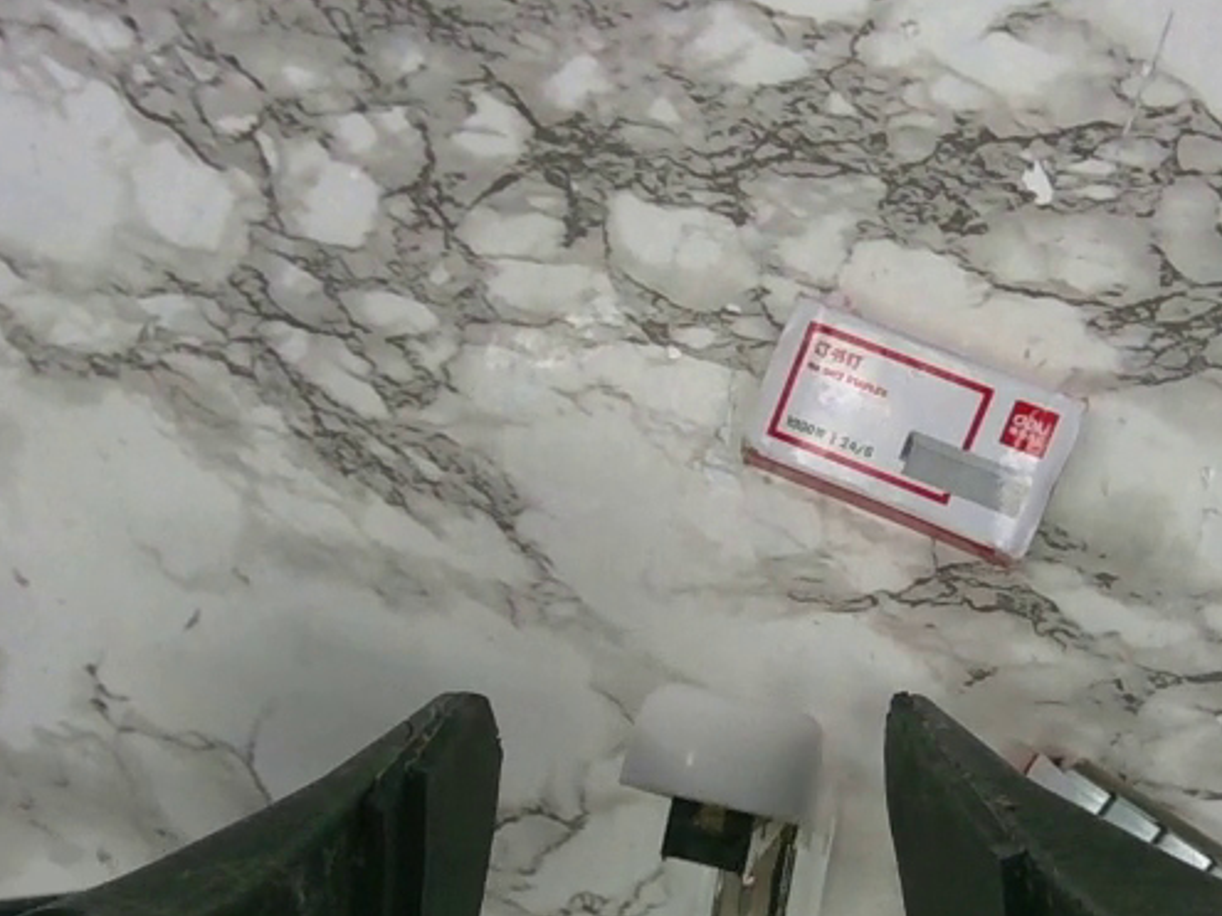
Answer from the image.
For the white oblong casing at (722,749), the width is 14 millimetres.
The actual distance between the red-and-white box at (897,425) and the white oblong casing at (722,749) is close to 112 millimetres.
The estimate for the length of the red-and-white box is 67 millimetres.
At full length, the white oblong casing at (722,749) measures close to 27 millimetres.
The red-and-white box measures 38 millimetres across.
